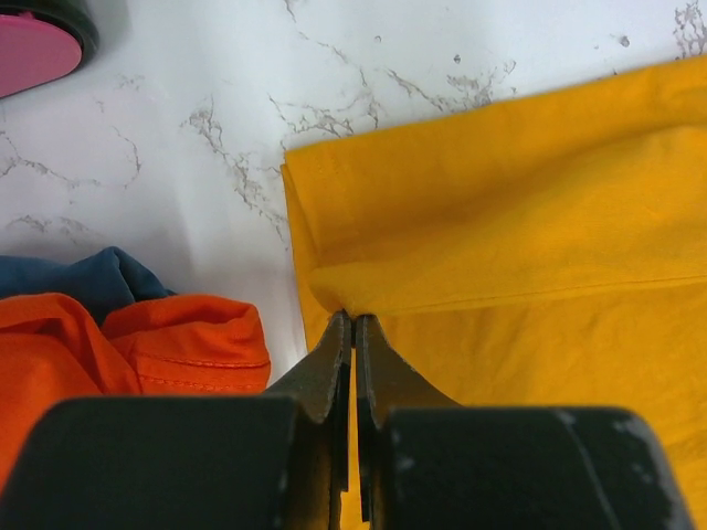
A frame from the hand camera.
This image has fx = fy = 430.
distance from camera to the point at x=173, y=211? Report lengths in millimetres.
215 mm
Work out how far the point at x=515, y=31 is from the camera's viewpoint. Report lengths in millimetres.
205 mm
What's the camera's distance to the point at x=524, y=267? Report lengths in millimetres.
193 mm
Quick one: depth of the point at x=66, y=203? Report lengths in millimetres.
216 mm
